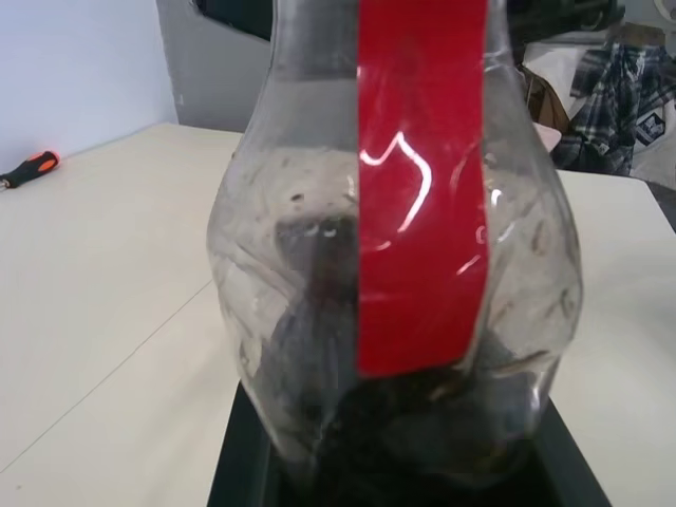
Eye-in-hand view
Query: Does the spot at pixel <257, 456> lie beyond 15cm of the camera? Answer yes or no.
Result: no
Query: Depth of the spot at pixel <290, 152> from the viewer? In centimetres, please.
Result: 6.8
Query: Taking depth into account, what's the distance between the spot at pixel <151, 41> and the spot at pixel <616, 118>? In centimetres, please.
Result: 120.3
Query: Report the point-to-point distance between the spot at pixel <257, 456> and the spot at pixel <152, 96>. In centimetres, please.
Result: 93.1
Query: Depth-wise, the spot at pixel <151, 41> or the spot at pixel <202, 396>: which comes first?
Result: spot at pixel <202, 396>
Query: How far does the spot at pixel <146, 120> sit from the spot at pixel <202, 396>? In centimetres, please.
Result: 73.0
